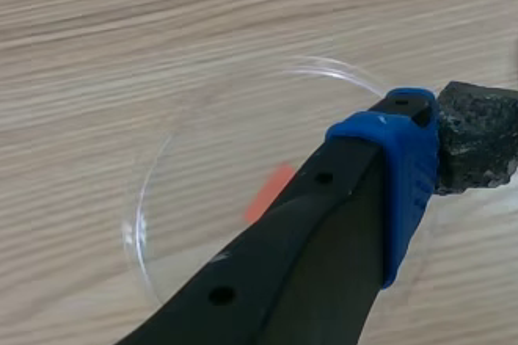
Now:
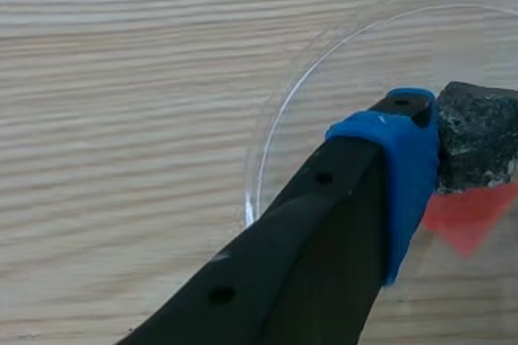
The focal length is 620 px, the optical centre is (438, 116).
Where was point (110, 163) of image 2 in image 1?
[25, 222]
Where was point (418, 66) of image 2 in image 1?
[253, 122]
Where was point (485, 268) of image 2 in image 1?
hidden
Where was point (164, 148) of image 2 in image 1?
[65, 205]
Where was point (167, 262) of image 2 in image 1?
[71, 286]
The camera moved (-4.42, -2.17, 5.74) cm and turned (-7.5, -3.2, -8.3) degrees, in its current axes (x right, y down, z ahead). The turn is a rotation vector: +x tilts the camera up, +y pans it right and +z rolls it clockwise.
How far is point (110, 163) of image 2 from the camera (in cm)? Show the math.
Match in image 1: (25, 222)
Lens distortion: too large to triangulate
Depth: about 14.4 cm
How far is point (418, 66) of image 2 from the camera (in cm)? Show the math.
Match in image 1: (253, 122)
Lens distortion: small
Without the rotation = (253, 122) rotated by (7.5, 3.2, 8.3) degrees = (295, 17)
Disparity in x = 295 - 418 = -123 px
Pixels from centre = 295 - 438 = -143 px
Depth = (focal length * move right - pixels from centre * move ahead) / disparity = (620 * (-4.42) - (-143) * 5.74) / (-123) = (-2740.4 - (-820.82)) / (-123) = -1919.58 / (-123) = 15.6 cm
